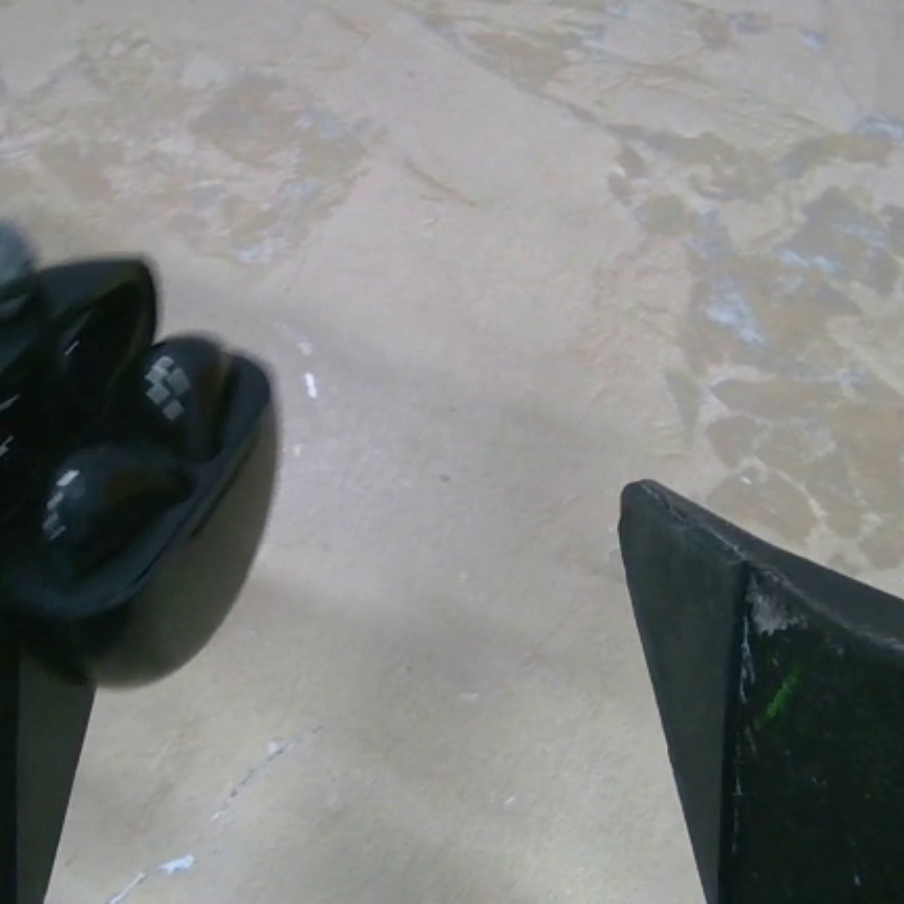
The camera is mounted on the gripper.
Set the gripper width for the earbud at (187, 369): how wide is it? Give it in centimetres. 1
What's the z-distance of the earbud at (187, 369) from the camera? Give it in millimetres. 109
